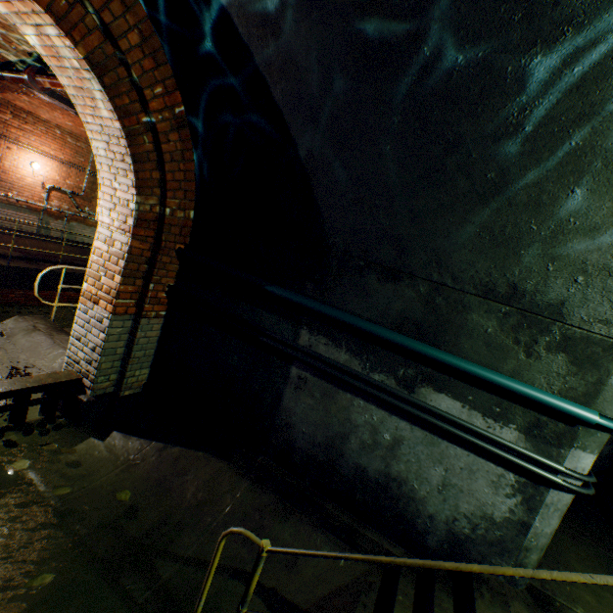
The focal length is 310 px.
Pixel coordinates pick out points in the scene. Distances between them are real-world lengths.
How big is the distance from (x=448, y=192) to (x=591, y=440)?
226 cm

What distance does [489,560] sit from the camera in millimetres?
2741

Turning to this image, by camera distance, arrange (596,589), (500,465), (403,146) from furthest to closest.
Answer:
1. (596,589)
2. (500,465)
3. (403,146)

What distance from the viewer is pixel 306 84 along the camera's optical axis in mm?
2578

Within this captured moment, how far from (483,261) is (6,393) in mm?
4842

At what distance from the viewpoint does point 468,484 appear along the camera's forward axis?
9.23ft

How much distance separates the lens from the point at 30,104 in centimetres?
948

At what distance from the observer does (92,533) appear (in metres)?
2.81

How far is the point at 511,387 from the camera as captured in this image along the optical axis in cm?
255

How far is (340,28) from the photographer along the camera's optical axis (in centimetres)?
215

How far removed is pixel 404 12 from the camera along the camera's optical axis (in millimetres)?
1903

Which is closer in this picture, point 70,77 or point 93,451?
point 70,77

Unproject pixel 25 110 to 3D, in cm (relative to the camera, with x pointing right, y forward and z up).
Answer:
(-872, 983, 611)

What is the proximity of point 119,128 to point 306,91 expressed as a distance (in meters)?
1.96

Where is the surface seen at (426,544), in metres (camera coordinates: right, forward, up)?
(1.14, 2.95, -2.26)

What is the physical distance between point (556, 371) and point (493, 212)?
1.38m

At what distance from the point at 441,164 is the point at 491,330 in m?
1.45

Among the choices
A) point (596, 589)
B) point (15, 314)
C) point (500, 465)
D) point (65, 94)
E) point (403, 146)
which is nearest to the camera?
point (403, 146)

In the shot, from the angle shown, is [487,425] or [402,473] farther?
[402,473]

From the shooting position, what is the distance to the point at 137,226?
3.64m

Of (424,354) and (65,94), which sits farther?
(65,94)

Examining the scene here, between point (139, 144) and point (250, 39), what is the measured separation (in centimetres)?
159

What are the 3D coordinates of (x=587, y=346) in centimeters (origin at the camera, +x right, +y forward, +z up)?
(217, 241, -31)
